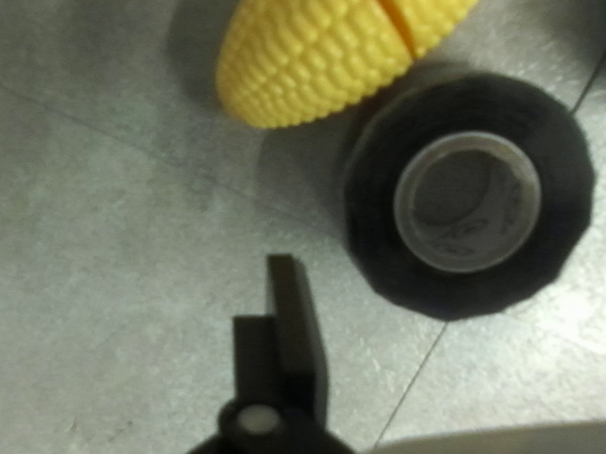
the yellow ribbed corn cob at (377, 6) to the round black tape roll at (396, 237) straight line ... 0.050 m
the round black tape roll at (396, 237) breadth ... 0.053 m
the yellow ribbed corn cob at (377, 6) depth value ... 0.142 m
